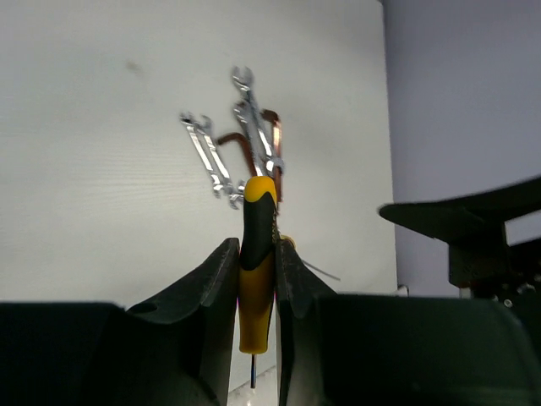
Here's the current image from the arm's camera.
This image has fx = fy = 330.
- sensor-to-spot at pixel 76,270 distance: 13 inches
- depth to the spot at pixel 215,241: 18 inches
- depth of the spot at pixel 65,29: 13 inches
- farther from viewpoint the spot at pixel 380,22 vs the spot at pixel 339,144: The spot at pixel 380,22
- the spot at pixel 360,21 depth value: 28 inches
- the spot at pixel 74,361 to the spot at pixel 380,22 dist: 35 inches
